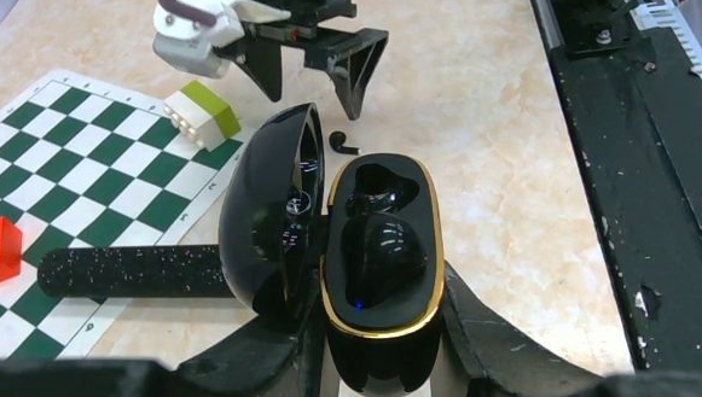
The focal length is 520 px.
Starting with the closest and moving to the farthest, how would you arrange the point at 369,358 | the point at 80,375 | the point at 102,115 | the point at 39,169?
the point at 80,375 → the point at 369,358 → the point at 39,169 → the point at 102,115

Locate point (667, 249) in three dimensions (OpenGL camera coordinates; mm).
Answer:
(220, -35, -347)

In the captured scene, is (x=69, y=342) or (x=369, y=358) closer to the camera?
(x=369, y=358)

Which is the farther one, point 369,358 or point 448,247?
point 448,247

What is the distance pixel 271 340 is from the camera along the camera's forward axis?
0.088m

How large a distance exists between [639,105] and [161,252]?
405 millimetres

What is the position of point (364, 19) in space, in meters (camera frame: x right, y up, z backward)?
(0.016, 0.201, -0.589)

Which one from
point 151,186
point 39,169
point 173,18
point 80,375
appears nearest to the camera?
point 80,375

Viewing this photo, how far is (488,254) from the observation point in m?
0.377

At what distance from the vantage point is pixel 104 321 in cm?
40.7

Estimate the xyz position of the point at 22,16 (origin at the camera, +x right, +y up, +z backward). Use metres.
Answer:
(-0.461, 0.256, -0.760)

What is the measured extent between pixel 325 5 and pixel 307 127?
0.975ft

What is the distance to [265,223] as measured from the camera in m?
0.090

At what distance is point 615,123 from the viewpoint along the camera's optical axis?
424 mm

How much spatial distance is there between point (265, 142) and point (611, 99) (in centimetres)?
42.6

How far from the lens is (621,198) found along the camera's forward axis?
1.245 ft

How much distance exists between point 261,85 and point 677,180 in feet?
1.134

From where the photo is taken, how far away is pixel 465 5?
57.1 centimetres

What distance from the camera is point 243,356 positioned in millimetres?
81

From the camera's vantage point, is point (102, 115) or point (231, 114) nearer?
point (231, 114)

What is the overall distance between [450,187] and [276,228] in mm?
345

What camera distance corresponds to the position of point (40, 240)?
47.2 centimetres

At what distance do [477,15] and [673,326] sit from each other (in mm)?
375
